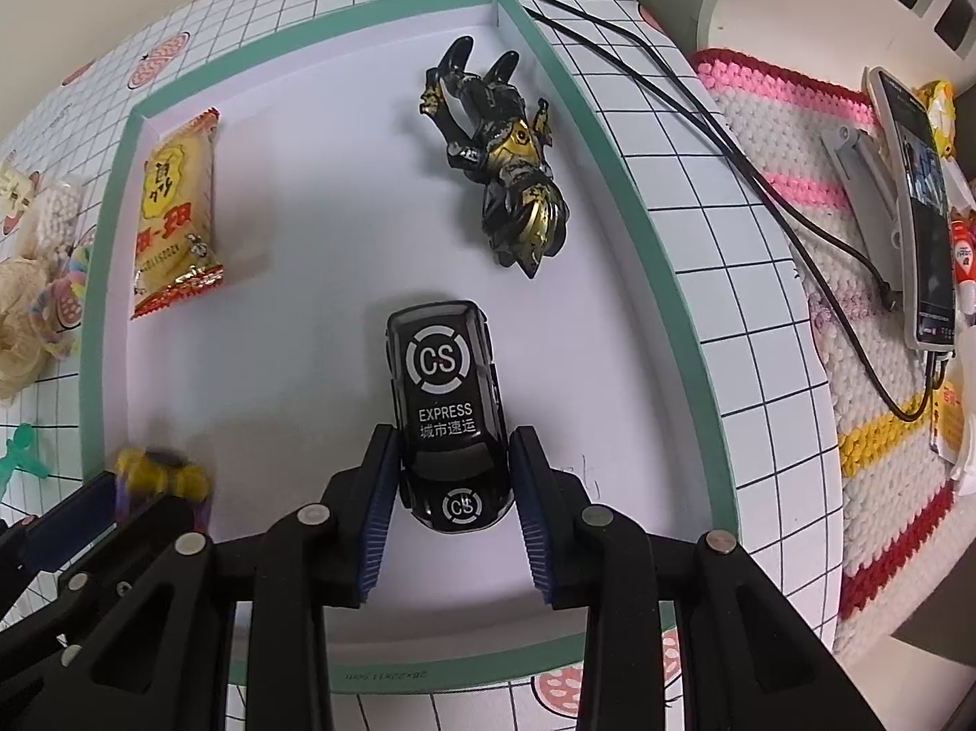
the black toy car width across	0.03 m
the yellow snack packet seen at (176, 263) to the black toy car seen at (456, 481) straight line	0.14 m
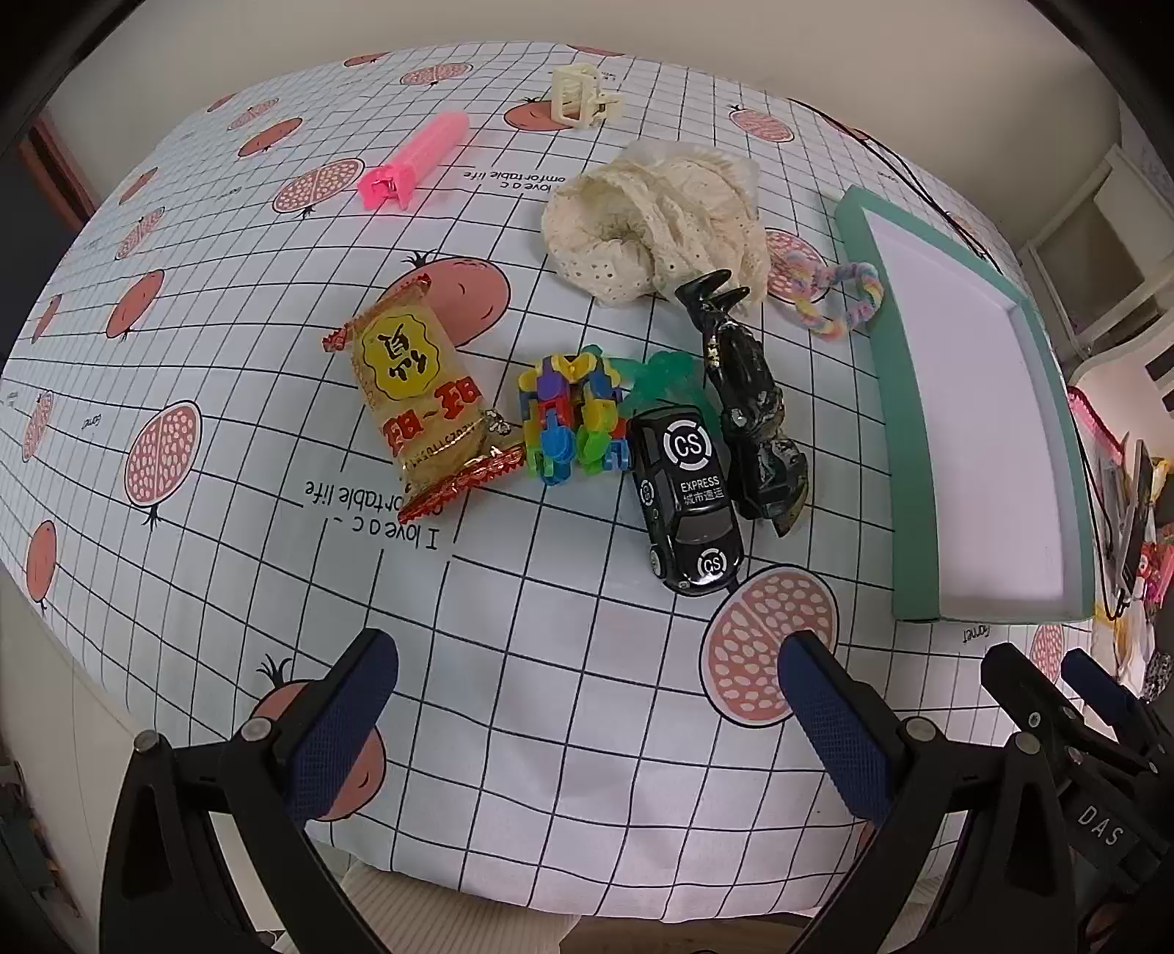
the small colourful block toy width across	0.03 m
the black toy car seen at (690, 521) to the rainbow scrunchie seen at (808, 276) straight line	0.17 m
